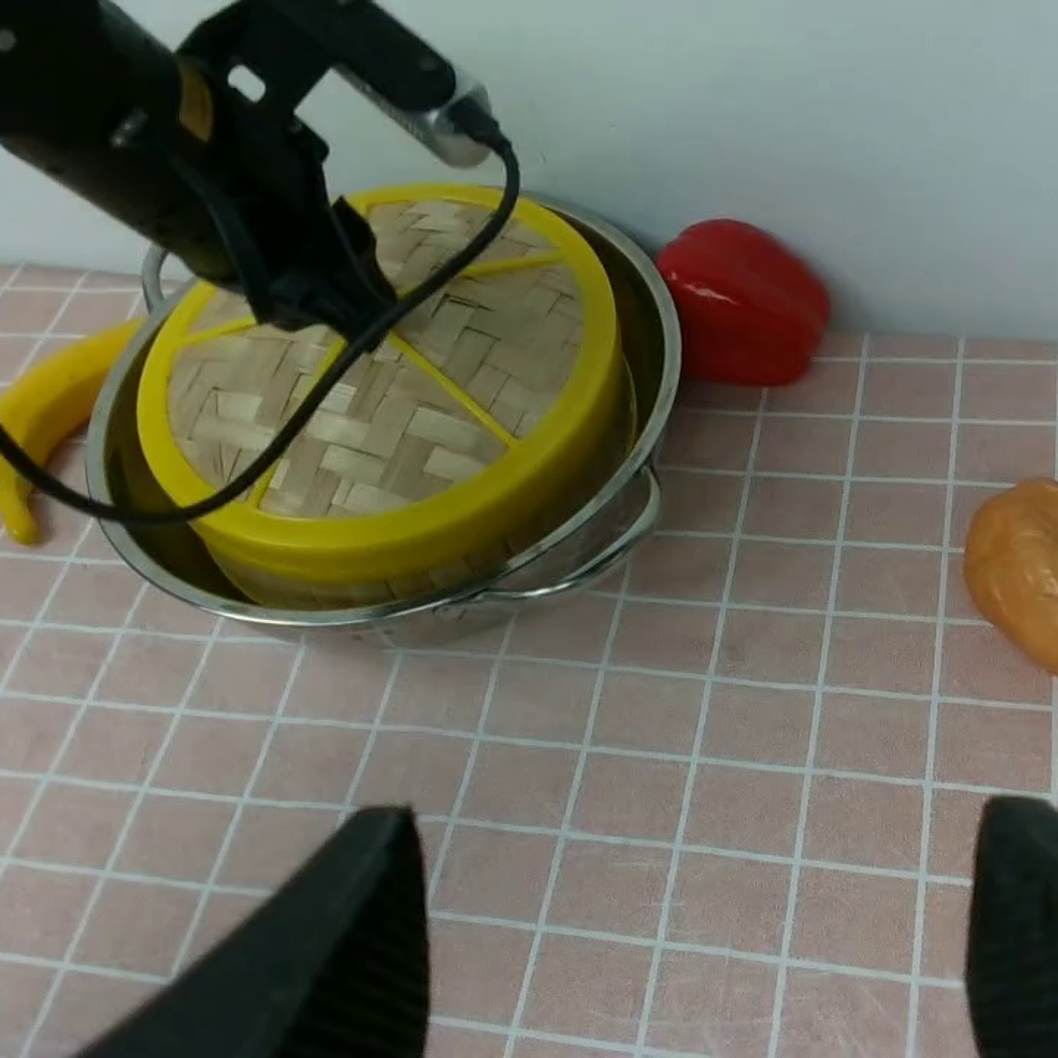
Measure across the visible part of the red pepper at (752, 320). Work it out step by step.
Real size: about 8.4 cm
Edge pixels: (727, 220), (769, 385)
Size in pixels = sqrt((769 - 727)^2 + (385 - 220)^2) = 170 px
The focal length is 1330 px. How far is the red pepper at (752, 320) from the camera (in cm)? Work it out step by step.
Depth = focal length * real size / size in pixels = 1330 * 8.4 / 170 = 65.7 cm
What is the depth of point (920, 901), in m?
0.511
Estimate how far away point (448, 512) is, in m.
0.549
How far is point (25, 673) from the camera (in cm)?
64.8
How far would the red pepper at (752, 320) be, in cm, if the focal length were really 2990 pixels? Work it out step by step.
Depth = focal length * real size / size in pixels = 2990 * 8.4 / 170 = 147.7 cm
